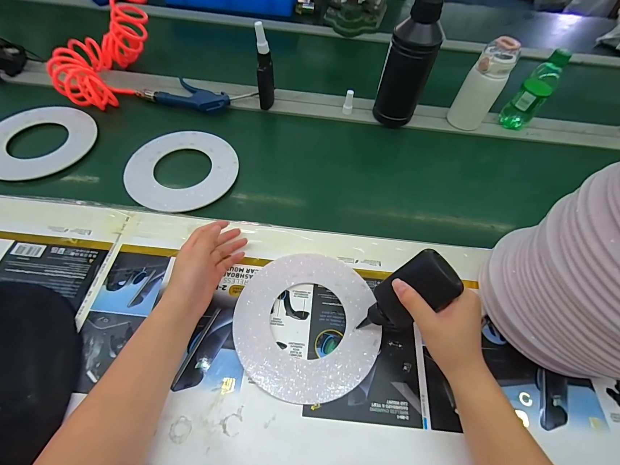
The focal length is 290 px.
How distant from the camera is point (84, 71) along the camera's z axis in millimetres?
577

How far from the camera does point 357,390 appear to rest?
1.169 ft

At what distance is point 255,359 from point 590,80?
1.227m

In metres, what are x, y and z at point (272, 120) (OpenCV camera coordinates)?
(-0.082, -0.249, 0.646)

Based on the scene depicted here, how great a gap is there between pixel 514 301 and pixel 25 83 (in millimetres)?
1065

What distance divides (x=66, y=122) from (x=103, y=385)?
54.8 cm

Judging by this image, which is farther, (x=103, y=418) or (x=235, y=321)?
(x=235, y=321)

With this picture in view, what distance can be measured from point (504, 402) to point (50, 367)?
497 mm

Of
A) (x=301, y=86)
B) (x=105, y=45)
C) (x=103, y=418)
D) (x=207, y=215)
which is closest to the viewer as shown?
(x=103, y=418)

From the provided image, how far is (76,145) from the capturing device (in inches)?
21.58

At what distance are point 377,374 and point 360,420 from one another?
0.056m

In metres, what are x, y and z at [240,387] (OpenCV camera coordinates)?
(-0.084, 0.187, 0.350)

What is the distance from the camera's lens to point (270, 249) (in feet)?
1.516

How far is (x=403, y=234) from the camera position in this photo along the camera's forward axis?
0.554 meters

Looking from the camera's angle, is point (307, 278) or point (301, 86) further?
point (301, 86)

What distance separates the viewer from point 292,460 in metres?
0.320

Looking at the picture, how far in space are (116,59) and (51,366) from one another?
2.198ft

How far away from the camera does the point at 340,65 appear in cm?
100.7

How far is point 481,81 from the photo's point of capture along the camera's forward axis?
0.566m

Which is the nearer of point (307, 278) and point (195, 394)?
point (195, 394)

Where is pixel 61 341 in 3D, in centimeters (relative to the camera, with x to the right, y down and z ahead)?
(-30.4, 13.3, 35.7)

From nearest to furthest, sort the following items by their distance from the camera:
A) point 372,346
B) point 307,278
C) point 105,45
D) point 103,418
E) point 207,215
point 103,418 < point 372,346 < point 307,278 < point 207,215 < point 105,45

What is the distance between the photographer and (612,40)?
0.913 m
